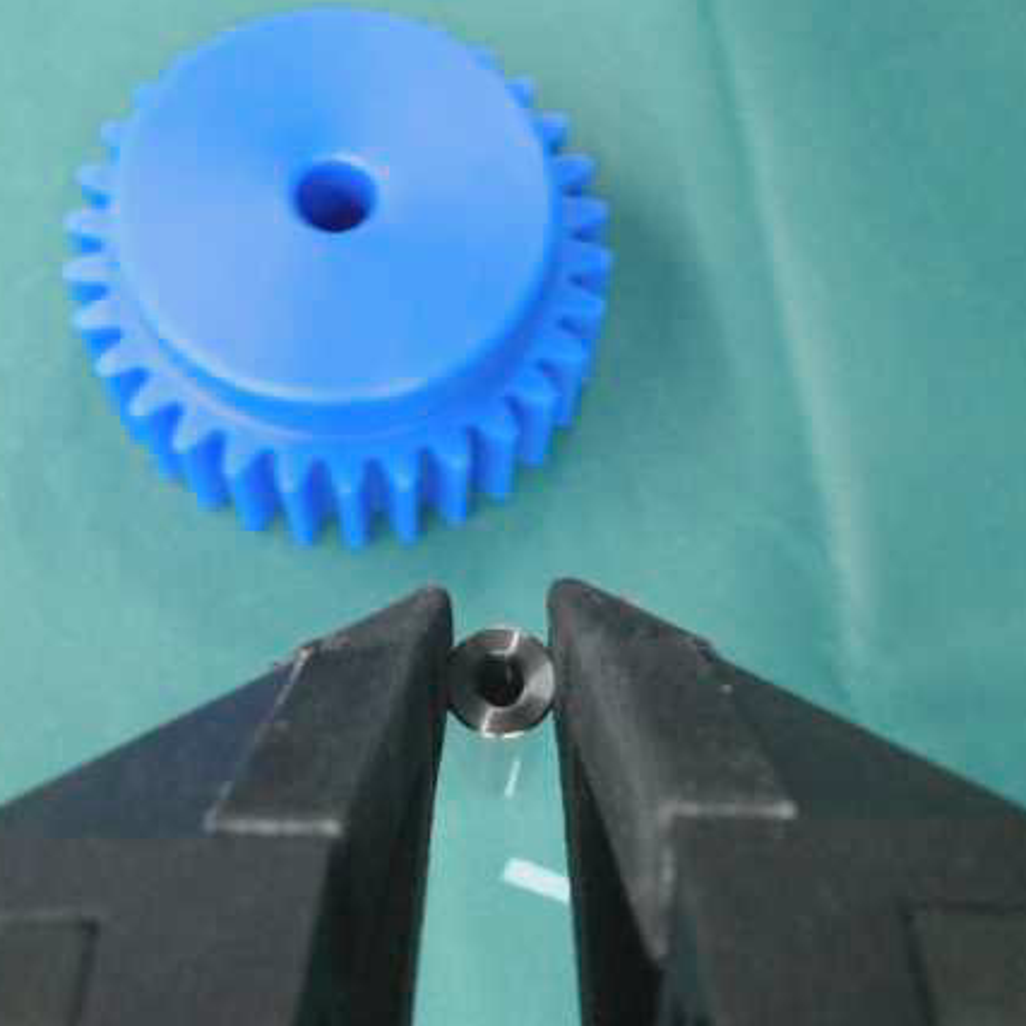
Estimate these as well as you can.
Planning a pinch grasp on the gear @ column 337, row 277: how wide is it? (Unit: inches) 2.7 inches
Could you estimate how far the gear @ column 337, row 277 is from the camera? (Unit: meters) 0.192 meters
